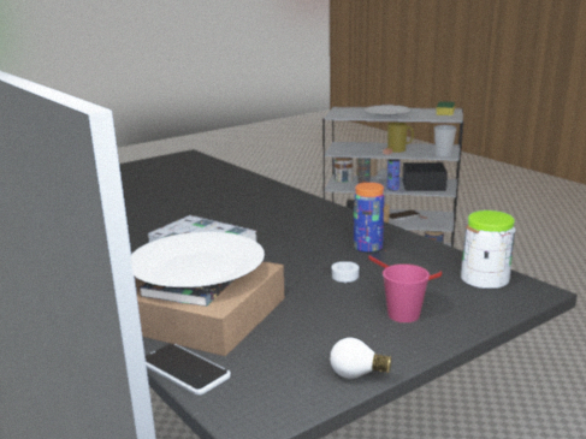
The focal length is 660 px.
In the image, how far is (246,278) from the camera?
115.4 centimetres

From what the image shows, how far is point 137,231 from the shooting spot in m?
1.576

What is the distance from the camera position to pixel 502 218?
1.233m

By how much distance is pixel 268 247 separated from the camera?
4.807 feet

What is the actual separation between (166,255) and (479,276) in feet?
1.900

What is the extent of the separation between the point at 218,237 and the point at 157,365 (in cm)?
30.8

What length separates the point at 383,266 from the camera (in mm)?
1348

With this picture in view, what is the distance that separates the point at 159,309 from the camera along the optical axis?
42.12 inches

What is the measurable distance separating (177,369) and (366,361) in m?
0.287

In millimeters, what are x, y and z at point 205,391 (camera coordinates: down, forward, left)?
(250, 949, 128)

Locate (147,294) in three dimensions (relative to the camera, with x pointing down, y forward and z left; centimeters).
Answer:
(12.4, 109.3, 24.2)

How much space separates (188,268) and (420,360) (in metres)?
0.423

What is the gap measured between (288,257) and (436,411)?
1.074 metres

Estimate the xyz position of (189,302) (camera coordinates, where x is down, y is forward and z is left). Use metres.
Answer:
(0.135, 1.069, 0.168)

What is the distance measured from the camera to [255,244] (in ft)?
3.910

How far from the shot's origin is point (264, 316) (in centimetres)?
115.7

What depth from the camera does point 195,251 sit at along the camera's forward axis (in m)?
1.217
